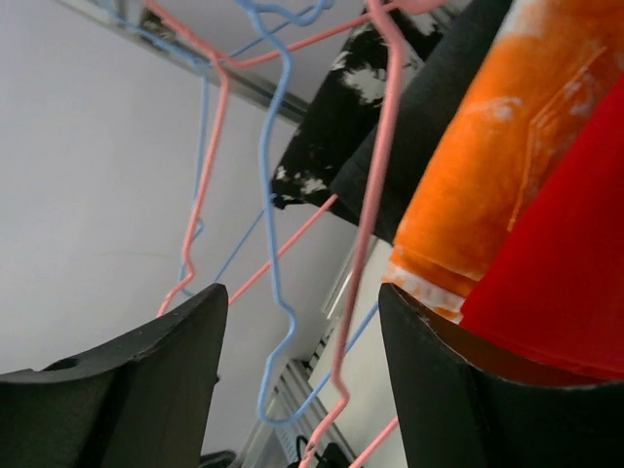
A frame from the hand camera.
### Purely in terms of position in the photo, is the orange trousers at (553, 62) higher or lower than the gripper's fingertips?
In the photo, the orange trousers at (553, 62) appears higher than the gripper's fingertips.

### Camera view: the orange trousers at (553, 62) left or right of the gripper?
Looks like right.

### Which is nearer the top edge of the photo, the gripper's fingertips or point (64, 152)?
Point (64, 152) is nearer the top of the photo than the gripper's fingertips.

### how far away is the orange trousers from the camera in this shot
21.8 cm, roughly.

